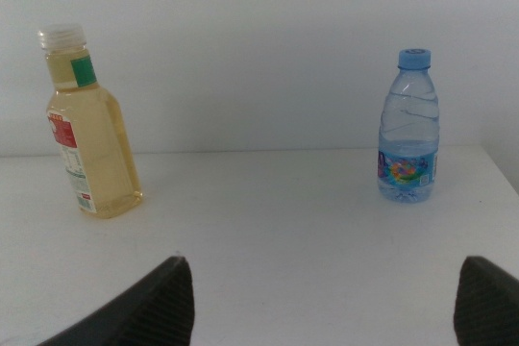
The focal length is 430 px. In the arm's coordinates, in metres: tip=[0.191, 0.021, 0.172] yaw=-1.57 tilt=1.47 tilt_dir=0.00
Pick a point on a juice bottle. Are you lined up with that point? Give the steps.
Juice bottle: pixel (86, 119)
Spot straight below the gripper: below the image
Error right in the image: about -0.228 m
Error up in the image: about 0.329 m
Image right, in the arm's axes = (cos(yaw), sin(yaw)) = (cos(-1.57), sin(-1.57)) = (0.001, -1.000)
Image up, in the arm's axes = (-sin(yaw), cos(yaw)) = (1.000, 0.001)
Move = error right * image right + error up * image up = -0.228 * (0.001, -1.000) + 0.329 * (1.000, 0.001) = (0.329, 0.228) m
Goal = tip + move = (0.191, 0.021) + (0.329, 0.228) = (0.520, 0.249) m
Length of the move = sqrt(0.329^2 + 0.228^2) = 0.400 m
Lined up (within 0.02 m)? 0.400 >= 0.02, so no
